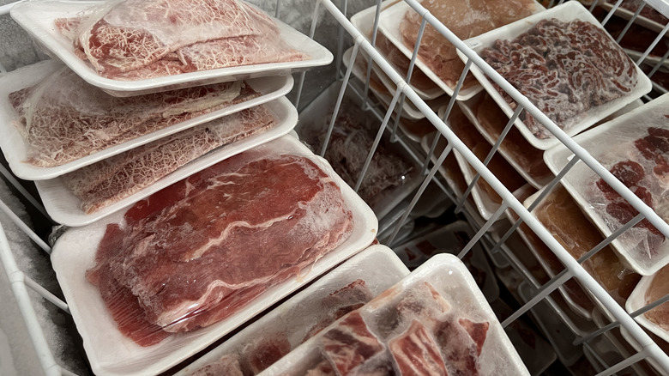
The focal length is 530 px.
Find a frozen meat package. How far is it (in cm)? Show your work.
Position in the image: (635, 170)
Edges: (619, 117), (636, 271)
Apparent span = sqrt((636 - 619)^2 + (271 - 117)^2) = 155 px
Actual span: about 13.4 cm
Distance = focal length * actual span / apparent span = 530 * 13.4 / 155 = 45.8 cm
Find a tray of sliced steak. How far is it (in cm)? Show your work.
Position in the image: (161, 164)
Edges: (45, 208), (295, 110)
Apparent span = sqrt((295 - 45)^2 + (208 - 110)^2) = 269 px
Actual span: about 20.7 cm
Distance = focal length * actual span / apparent span = 530 * 20.7 / 269 = 40.8 cm
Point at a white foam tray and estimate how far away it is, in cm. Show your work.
Position in the image: (71, 203)
Edges: (48, 213), (295, 120)
Apparent span = sqrt((295 - 48)^2 + (213 - 120)^2) = 264 px
Actual span: about 20.3 cm
Distance = focal length * actual span / apparent span = 530 * 20.3 / 264 = 40.8 cm
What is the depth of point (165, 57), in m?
0.365
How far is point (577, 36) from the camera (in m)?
0.535
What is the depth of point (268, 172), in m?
0.433
